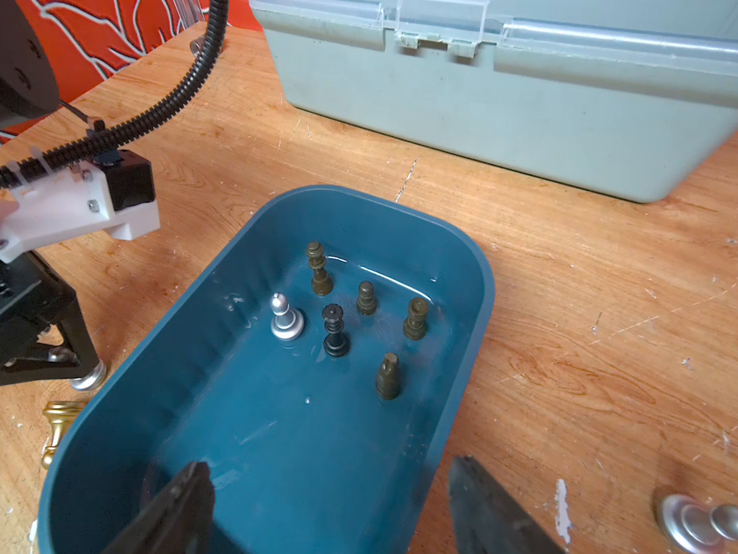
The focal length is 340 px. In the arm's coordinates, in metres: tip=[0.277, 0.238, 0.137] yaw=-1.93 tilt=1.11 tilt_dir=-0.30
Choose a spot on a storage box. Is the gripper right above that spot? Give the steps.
Storage box: pixel (275, 449)
Spot straight below the gripper: (354, 517)
Offset right in the picture ~ -0.050 m
Offset up in the picture ~ 0.034 m
Picture right, in the arm's axes = (cos(yaw), sin(yaw)) = (cos(-1.93), sin(-1.93)) = (-0.352, -0.936)
Picture up, in the arm's axes = (-sin(yaw), cos(yaw)) = (0.936, -0.352)
Move = offset right * picture right + offset up * picture up = -0.050 * (-0.352, -0.936) + 0.034 * (0.936, -0.352) = (0.049, 0.035) m
Goal = tip + move = (0.277, 0.238) + (0.049, 0.035) = (0.326, 0.273) m
Length of the move = sqrt(0.049**2 + 0.035**2) = 0.060 m
Lined up (within 0.02 m)? 0.060 >= 0.02, so no
